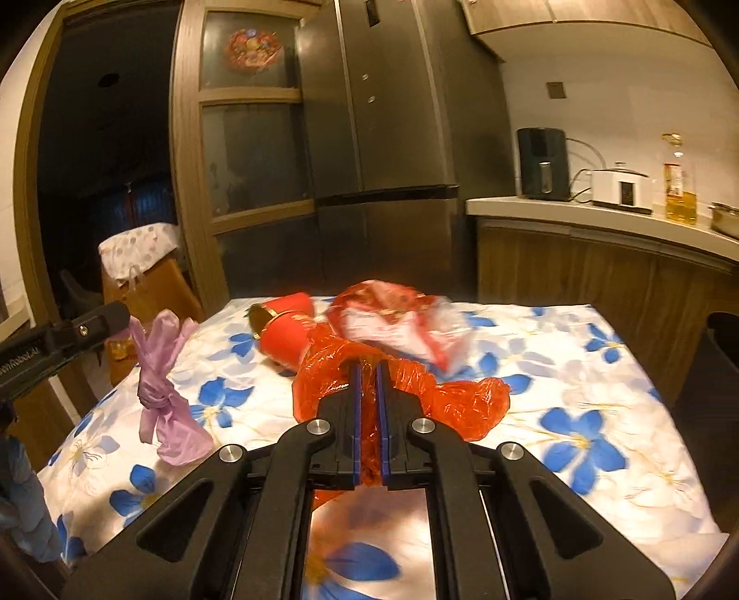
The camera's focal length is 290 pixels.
Prompt: Please report the distance between the lens and the flowered tablecloth located at x=601, y=406. Give it in mm.
Response: 201 mm

Prompt: When you look at this picture and think about how far things are from the camera, which would you say is nearer, the kitchen counter located at x=601, y=222 or the point at x=488, y=250?
Response: The kitchen counter located at x=601, y=222

Prompt: Find the distance between the knotted purple plastic bag located at x=162, y=393 and the camera. Give it in mm.
Response: 140 mm

Prompt: Work out how far the point at x=430, y=118 is from the camera's viewpoint. Give it in mm.
Response: 705 mm

Prompt: Estimate how far from the lens the point at x=297, y=123 is. Give it in mm.
Response: 1193 mm

Prompt: Need depth of the point at x=310, y=395 from the camera. Give it in mm.
Response: 126 mm

Prompt: Estimate how far from the lens the point at x=413, y=106 is. Give it in mm.
Response: 723 mm

Prompt: How distant is the flowered tablecloth located at x=601, y=406 from the kitchen counter located at x=601, y=222? Give it in mm.
Response: 626 mm

